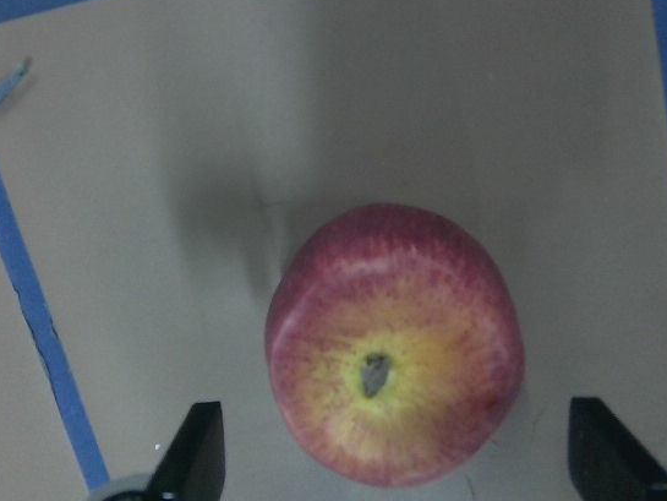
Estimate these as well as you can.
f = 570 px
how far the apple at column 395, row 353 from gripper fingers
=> Around 2.0 centimetres, I'd say.
